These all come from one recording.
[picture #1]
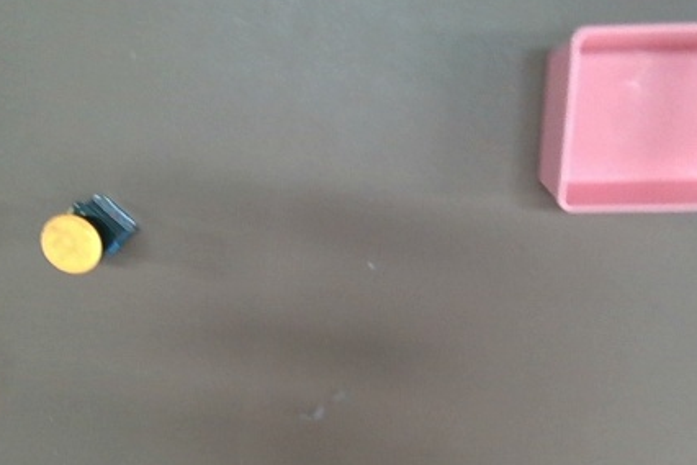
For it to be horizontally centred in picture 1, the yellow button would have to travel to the right.
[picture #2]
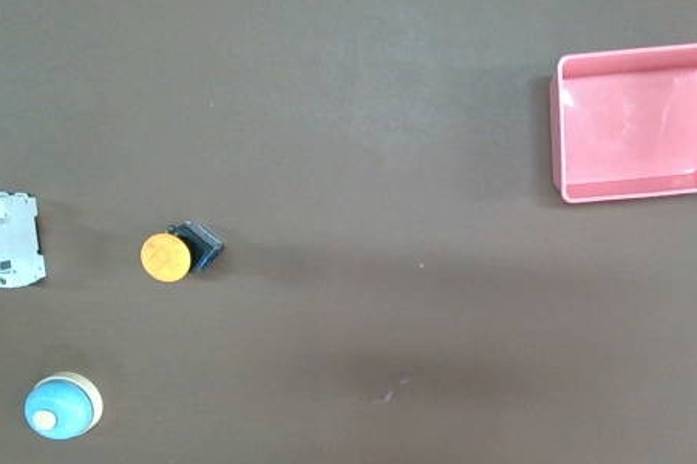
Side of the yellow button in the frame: left.
